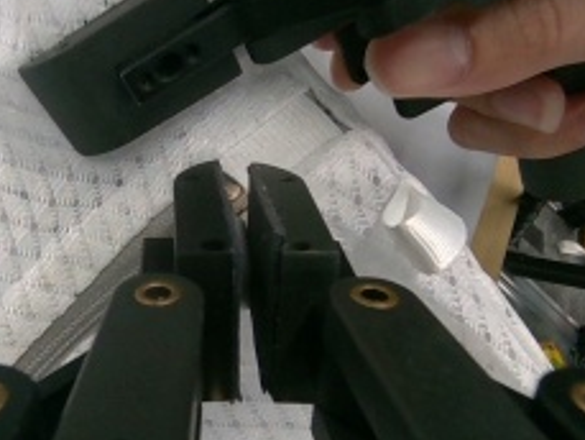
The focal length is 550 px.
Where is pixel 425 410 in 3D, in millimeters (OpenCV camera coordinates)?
(13, 19, 58)

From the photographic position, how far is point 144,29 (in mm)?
109

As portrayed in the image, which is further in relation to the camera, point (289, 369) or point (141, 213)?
point (141, 213)

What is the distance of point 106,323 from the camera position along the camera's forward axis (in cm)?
6.7

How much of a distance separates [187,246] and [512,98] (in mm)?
93

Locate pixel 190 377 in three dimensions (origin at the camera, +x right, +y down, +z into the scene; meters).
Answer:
(-0.011, 0.017, 0.060)

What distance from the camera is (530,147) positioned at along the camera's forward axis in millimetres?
159

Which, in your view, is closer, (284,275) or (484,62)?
(284,275)

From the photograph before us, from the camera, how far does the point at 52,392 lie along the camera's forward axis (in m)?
0.064

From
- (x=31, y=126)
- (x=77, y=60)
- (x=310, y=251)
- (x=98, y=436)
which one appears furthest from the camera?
(x=31, y=126)

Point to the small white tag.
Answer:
[422,218]

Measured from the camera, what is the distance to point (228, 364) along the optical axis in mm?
87

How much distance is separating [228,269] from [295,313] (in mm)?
12

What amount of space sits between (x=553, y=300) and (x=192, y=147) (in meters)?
1.453

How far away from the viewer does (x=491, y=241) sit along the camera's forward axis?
26.6 centimetres

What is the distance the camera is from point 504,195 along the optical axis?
289 millimetres

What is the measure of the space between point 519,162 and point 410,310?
120 millimetres

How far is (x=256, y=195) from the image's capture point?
0.331 ft
